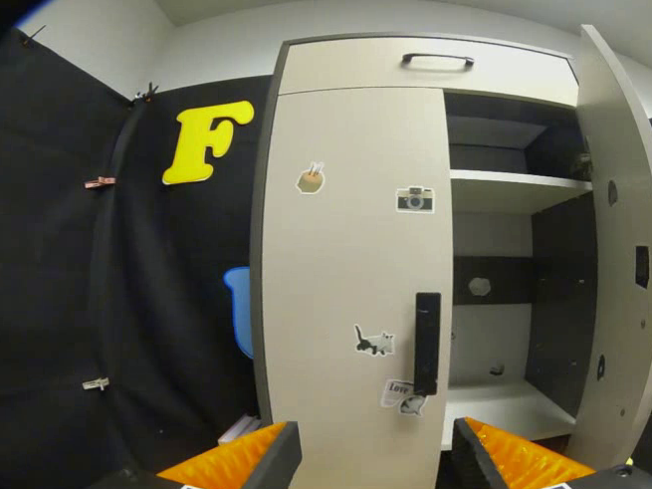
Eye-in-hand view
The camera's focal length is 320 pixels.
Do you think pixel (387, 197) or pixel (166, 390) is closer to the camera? Pixel (387, 197).
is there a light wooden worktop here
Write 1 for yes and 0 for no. 0
